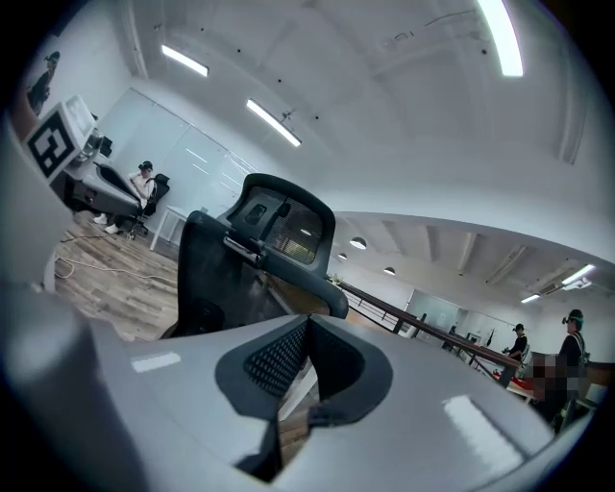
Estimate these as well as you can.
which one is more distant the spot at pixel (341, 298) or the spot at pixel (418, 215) spot at pixel (418, 215)
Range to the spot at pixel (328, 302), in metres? 0.285
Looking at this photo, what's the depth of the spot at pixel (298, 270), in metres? 0.277
